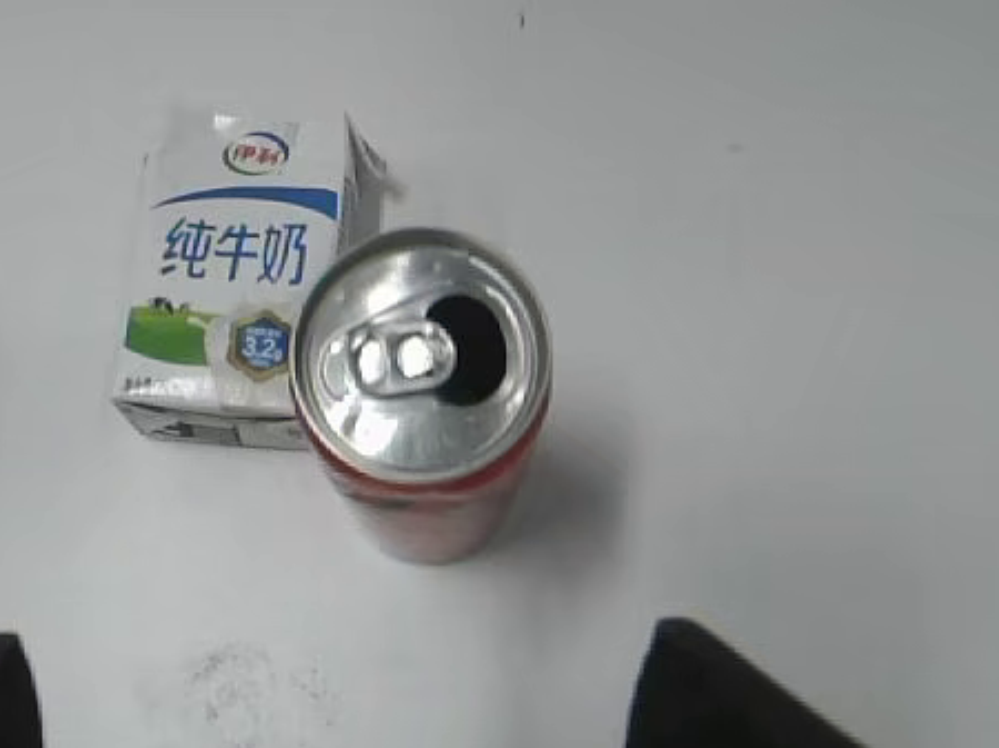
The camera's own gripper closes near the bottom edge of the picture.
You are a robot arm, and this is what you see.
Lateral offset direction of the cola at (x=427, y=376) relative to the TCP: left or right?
right

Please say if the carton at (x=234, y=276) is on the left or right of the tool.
left

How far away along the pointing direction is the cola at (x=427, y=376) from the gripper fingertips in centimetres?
10.9

